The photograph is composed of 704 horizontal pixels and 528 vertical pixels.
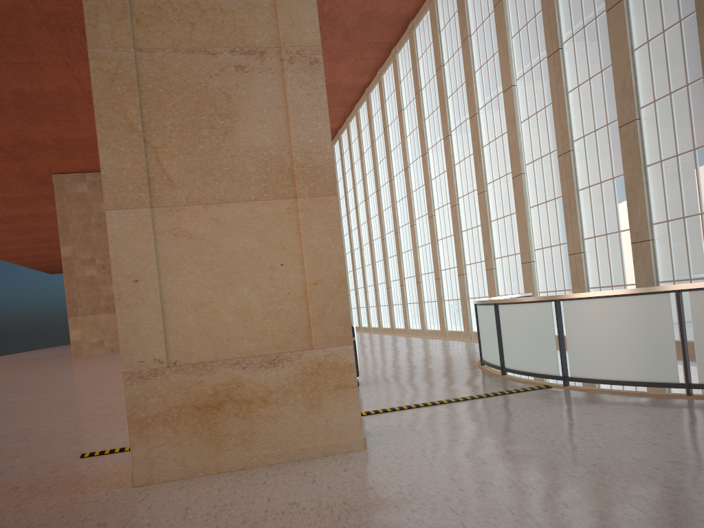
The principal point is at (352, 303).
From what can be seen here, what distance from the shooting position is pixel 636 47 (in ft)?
57.1

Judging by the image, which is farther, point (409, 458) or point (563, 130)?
point (563, 130)

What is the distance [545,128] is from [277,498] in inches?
772

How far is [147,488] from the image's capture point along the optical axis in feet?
24.8

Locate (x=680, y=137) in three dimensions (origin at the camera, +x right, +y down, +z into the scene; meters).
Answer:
(8.74, -4.42, 16.21)

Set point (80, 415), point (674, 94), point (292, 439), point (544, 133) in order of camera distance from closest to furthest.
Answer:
point (292, 439), point (80, 415), point (674, 94), point (544, 133)

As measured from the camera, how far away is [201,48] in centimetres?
806

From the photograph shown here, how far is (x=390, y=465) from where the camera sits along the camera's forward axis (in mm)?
7428

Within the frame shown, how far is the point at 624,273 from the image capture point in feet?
62.1

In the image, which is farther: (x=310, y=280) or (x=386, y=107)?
(x=386, y=107)

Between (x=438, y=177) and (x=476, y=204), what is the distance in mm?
4883

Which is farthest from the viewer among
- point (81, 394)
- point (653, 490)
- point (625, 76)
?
point (81, 394)

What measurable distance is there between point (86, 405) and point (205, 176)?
11493mm

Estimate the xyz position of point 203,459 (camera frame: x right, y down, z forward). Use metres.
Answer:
(-1.92, 2.02, 7.90)

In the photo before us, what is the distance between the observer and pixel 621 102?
59.3 ft

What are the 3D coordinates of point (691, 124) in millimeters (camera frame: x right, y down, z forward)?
(8793, -4642, 15768)

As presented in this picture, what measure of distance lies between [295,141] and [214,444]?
165 inches

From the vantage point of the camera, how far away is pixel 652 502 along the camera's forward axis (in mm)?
5311

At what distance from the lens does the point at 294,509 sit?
614 centimetres

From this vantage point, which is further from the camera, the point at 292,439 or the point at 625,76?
the point at 625,76

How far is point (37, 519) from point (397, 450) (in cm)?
434

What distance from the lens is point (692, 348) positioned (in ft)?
53.9

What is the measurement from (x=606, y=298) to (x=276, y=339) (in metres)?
5.96
